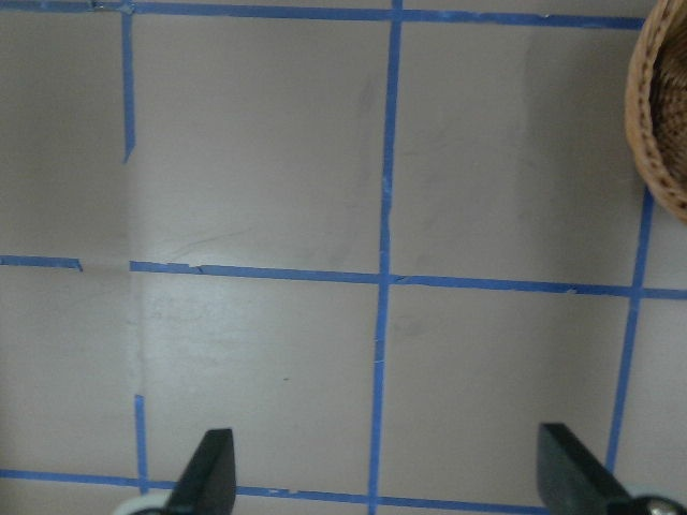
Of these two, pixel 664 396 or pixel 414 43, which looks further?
pixel 664 396

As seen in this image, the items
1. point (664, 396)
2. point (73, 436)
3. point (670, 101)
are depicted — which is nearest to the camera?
point (670, 101)

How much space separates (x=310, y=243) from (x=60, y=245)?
9.72 inches

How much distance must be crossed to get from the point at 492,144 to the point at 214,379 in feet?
1.156

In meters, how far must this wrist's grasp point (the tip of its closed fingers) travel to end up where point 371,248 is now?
0.319

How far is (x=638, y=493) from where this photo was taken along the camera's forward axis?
0.503 metres

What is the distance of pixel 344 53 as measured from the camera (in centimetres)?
44.2

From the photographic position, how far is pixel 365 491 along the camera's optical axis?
1.705 feet

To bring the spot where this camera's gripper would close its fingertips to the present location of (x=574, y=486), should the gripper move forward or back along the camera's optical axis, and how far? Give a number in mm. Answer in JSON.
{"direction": "back", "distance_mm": 40}

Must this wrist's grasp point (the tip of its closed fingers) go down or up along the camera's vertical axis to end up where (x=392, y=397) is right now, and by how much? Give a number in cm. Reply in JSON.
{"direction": "down", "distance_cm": 8.2}

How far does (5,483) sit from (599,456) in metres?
0.631

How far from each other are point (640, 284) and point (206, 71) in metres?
0.445

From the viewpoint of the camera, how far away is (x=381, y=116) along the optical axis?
1.476 feet

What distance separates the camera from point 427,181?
458 mm

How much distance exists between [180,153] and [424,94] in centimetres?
23.0

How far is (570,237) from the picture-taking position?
18.11 inches

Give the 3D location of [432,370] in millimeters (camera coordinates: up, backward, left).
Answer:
(-111, -491, -85)

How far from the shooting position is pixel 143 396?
0.514 meters

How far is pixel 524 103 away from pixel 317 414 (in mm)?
356

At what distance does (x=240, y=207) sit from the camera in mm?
472

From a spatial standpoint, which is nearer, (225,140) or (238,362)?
(225,140)

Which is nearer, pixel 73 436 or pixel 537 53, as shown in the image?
pixel 537 53

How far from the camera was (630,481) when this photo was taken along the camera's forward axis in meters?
0.501

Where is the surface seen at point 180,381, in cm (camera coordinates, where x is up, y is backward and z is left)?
(-12.6, -50.9, 16.8)

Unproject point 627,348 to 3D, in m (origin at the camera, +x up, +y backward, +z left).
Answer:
(-0.087, -0.476, -0.269)

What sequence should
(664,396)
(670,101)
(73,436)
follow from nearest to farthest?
1. (670,101)
2. (664,396)
3. (73,436)

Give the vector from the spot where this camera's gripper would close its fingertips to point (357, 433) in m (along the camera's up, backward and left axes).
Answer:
(-0.122, -0.348, -0.001)
